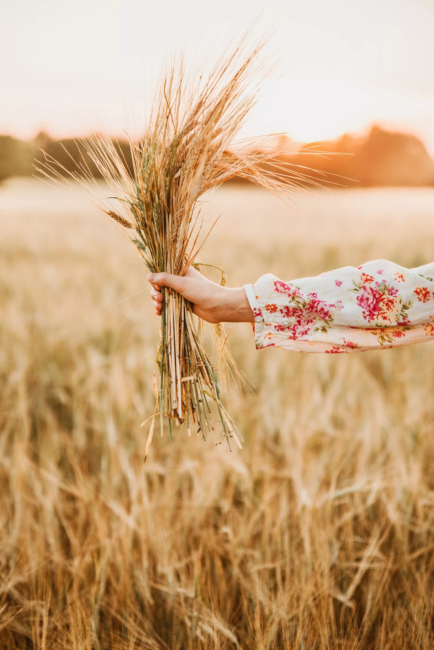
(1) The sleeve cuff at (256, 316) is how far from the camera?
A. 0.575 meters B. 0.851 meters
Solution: B. 0.851 meters
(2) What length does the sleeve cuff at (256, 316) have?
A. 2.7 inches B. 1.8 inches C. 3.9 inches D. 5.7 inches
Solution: C. 3.9 inches
